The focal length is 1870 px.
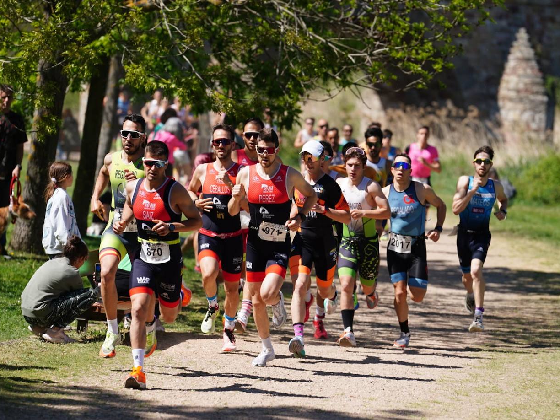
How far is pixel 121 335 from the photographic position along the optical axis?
1701cm

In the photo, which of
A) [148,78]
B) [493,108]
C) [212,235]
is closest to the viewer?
[212,235]

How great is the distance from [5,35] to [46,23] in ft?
2.55

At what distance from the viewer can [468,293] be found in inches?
849

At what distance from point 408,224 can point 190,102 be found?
152 inches

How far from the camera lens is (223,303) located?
74.9 ft

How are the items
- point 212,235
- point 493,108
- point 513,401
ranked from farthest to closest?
point 493,108 → point 212,235 → point 513,401

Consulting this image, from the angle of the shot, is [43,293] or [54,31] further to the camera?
[54,31]

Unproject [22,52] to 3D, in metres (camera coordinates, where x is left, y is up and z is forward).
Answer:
(2.79, 1.71, 20.24)

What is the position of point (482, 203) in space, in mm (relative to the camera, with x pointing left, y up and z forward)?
(-2258, 69, 20828)

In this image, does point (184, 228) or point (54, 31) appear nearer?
point (184, 228)

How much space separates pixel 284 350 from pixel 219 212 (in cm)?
146

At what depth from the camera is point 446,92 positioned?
67834mm

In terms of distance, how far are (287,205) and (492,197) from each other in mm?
5162

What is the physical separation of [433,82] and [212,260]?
4890 centimetres

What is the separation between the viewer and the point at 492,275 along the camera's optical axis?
29.3 metres

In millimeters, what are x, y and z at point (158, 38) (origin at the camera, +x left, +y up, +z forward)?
(1431, 2031, 22104)

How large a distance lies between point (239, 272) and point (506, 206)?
15.3 feet

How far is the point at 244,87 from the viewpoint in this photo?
83.4 feet

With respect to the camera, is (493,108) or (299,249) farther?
(493,108)

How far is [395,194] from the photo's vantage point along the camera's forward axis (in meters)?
19.4

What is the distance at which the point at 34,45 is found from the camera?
1971 centimetres

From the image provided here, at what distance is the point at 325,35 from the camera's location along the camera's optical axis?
2518 cm
